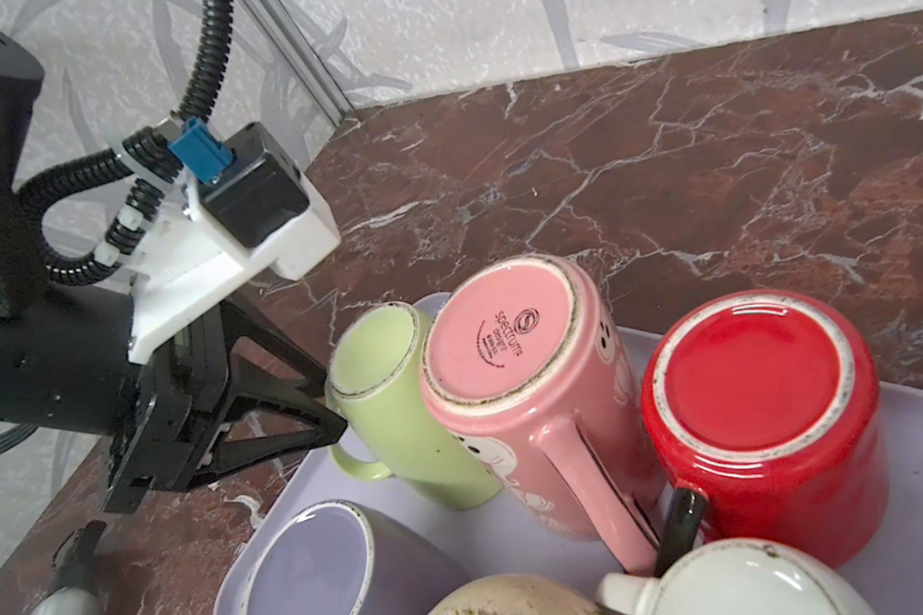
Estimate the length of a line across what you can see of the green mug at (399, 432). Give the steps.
Physical size ~ 9.8 cm
Opposite edges: (353, 322), (427, 497)
Apparent size = sqrt((427 - 353)**2 + (497 - 322)**2) = 190 px
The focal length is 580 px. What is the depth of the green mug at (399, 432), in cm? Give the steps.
Depth = focal length * physical size / apparent size = 580 * 9.8 / 190 = 29.9 cm
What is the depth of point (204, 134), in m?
0.207
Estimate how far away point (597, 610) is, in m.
0.229
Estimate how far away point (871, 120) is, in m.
0.370
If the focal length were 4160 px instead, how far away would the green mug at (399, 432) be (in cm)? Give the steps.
Depth = focal length * physical size / apparent size = 4160 * 9.8 / 190 = 214.6 cm
